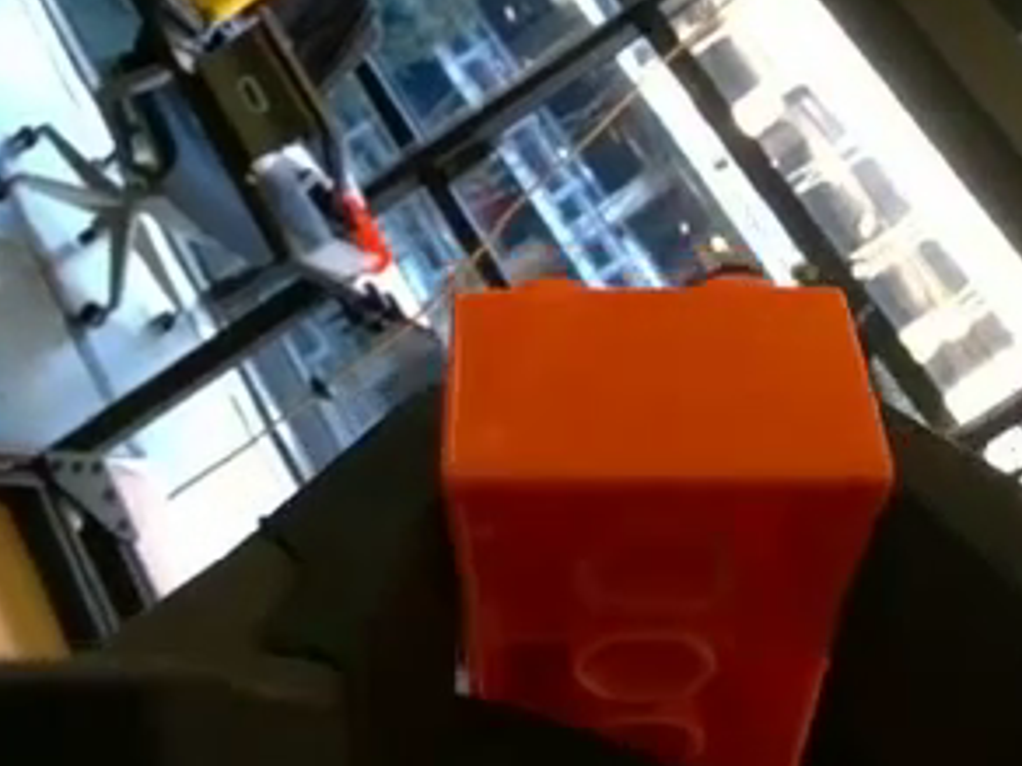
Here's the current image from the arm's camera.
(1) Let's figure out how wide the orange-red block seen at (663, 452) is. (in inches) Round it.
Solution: Looks like 1 in.
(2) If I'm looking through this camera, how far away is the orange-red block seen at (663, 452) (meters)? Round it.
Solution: Its depth is about 0.08 m.
